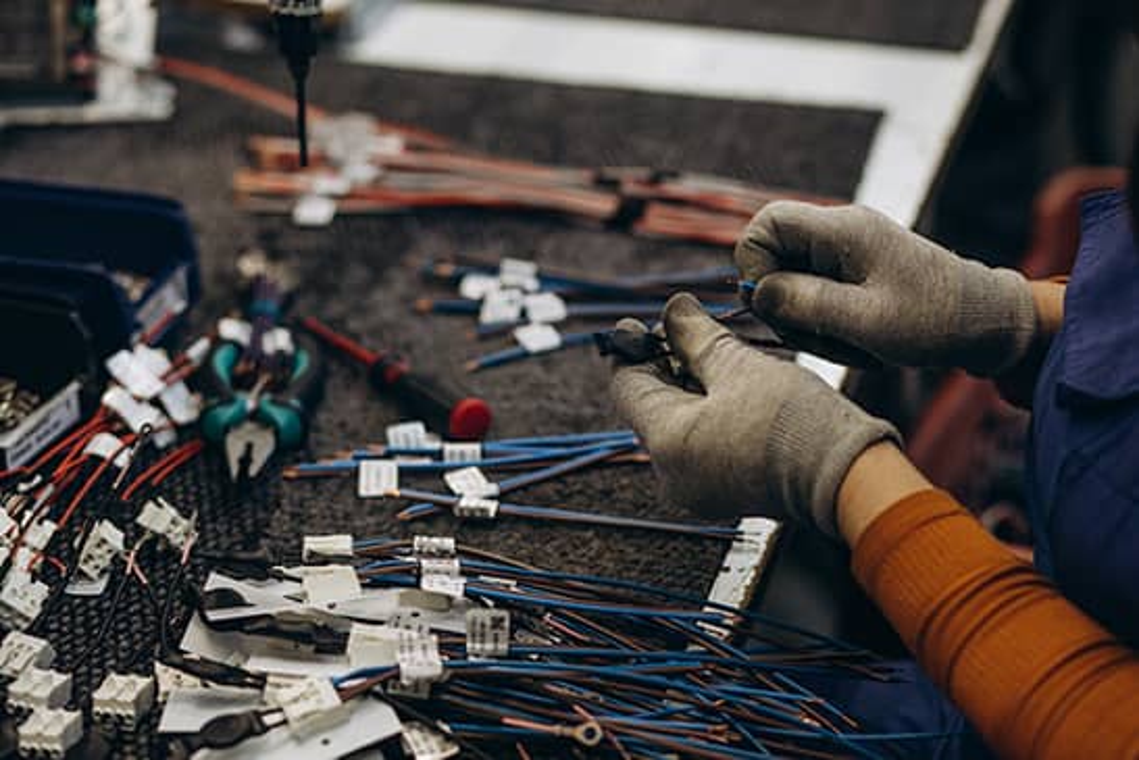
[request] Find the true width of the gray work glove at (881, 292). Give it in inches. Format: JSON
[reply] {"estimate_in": 3.4}
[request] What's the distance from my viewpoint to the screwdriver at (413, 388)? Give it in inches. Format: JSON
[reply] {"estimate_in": 45.8}
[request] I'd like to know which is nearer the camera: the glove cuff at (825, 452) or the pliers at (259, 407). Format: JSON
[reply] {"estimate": "glove cuff"}
